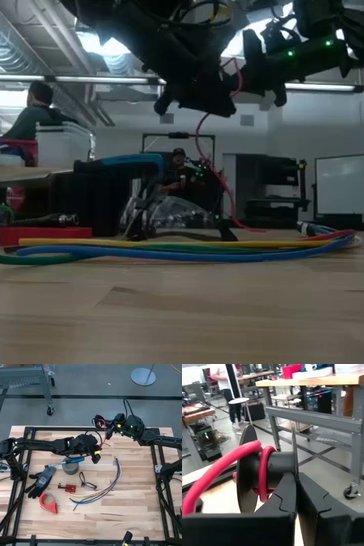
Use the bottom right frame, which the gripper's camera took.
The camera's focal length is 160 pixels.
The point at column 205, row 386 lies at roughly 5.15m from the camera.
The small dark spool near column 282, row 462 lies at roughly 0.12m from the camera.
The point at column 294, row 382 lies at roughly 1.36m from the camera.
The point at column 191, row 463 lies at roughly 2.58m from the camera.
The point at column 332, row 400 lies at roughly 3.28m from the camera.
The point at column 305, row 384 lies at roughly 1.26m from the camera.
